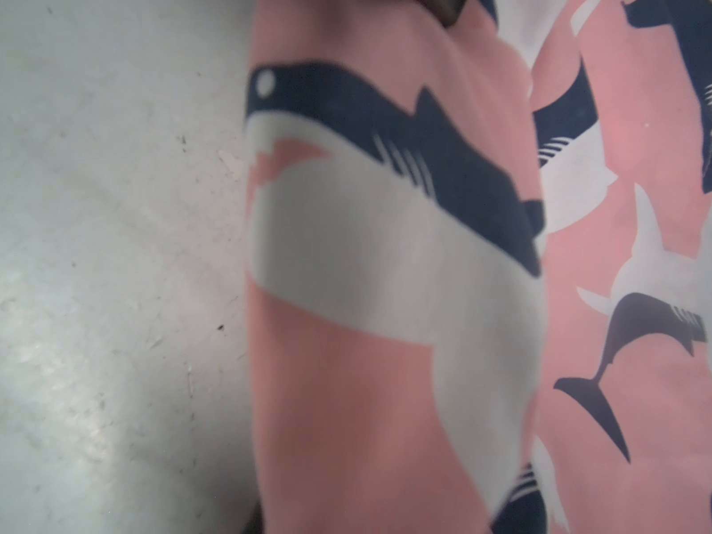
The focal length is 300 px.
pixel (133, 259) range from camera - 7.9 cm
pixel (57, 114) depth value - 7.1 cm
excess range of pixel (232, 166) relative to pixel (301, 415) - 2.5 cm
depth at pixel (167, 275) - 8.3 cm
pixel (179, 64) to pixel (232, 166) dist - 3.0 cm
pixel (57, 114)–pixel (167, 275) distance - 4.6 cm
